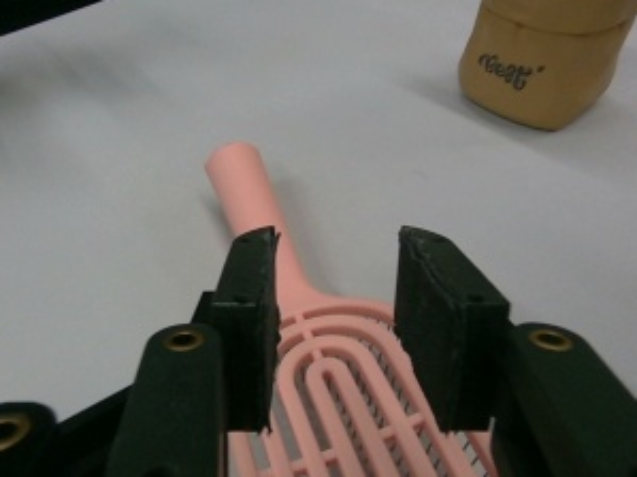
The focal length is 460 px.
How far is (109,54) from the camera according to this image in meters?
0.406

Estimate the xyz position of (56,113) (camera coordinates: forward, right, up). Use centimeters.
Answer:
(34.6, -20.2, 9.6)

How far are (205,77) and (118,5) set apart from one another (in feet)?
0.728

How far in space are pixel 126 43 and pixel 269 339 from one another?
428 mm

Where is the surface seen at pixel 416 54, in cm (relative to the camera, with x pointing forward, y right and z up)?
(34.8, 7.3, 13.8)

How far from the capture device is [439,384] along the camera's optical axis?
0.081 meters

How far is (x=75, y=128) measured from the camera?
329 mm

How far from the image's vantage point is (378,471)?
0.419ft

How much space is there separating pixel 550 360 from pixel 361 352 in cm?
9.5

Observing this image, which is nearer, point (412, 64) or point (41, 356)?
point (41, 356)

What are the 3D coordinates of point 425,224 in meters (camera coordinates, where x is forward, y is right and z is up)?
(0.234, 0.053, 0.007)

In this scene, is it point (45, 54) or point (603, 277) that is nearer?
point (603, 277)

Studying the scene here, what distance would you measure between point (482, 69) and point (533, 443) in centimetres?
24.9

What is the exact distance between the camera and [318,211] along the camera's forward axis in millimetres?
248

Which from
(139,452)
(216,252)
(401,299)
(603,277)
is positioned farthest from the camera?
(216,252)

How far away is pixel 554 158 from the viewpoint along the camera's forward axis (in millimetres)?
257

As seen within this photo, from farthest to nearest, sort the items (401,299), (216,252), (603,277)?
(216,252) > (603,277) > (401,299)

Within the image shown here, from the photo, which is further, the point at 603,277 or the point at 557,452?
the point at 603,277

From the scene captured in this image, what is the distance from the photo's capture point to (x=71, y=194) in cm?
27.9

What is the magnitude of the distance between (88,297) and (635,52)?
1.229 feet

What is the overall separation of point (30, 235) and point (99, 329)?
3.56 inches

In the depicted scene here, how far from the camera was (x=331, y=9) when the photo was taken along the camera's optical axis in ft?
1.374

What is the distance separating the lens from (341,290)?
21.3 cm
